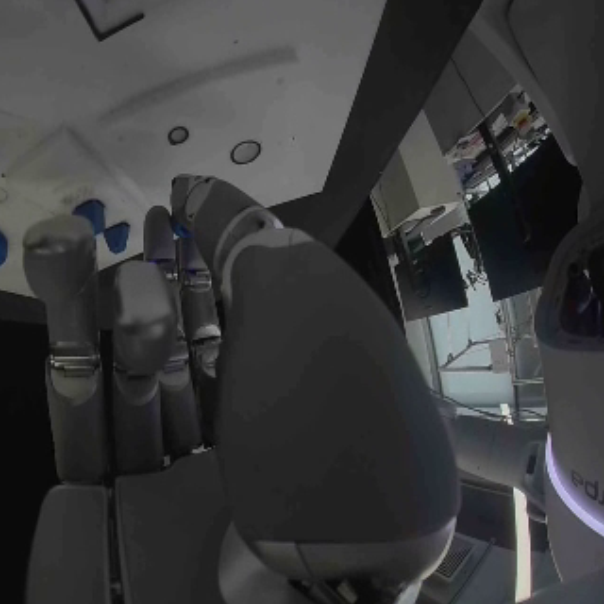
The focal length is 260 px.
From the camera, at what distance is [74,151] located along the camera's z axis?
3.63 inches

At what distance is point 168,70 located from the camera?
0.09 m

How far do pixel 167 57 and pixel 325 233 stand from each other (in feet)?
1.19

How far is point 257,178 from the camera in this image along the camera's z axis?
20.2 cm

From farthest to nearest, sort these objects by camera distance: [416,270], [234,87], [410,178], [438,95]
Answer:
[416,270] > [410,178] > [438,95] > [234,87]

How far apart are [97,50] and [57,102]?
0.100ft

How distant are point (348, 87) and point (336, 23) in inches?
1.87

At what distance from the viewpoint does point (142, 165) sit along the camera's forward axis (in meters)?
0.13

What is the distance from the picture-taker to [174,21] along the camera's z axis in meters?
0.07

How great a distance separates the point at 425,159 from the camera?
136.1 cm

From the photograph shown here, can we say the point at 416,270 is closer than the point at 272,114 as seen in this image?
No

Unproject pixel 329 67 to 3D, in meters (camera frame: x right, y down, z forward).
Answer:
(0.022, -0.110, 0.127)

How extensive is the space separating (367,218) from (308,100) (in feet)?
4.39

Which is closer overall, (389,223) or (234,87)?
(234,87)

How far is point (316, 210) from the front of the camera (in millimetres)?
328

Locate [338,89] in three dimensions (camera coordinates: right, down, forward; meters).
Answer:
(0.029, -0.111, 0.147)

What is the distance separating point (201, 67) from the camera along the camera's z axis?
0.313 ft

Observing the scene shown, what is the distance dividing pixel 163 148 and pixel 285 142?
0.291 ft

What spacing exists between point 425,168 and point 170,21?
1590 mm

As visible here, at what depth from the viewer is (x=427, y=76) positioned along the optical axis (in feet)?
0.53

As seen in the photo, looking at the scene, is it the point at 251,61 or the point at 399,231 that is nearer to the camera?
the point at 251,61

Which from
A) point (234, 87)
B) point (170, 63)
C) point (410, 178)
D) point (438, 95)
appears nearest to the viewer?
point (170, 63)

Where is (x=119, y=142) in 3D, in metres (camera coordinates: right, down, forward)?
(-0.097, -0.073, 0.105)
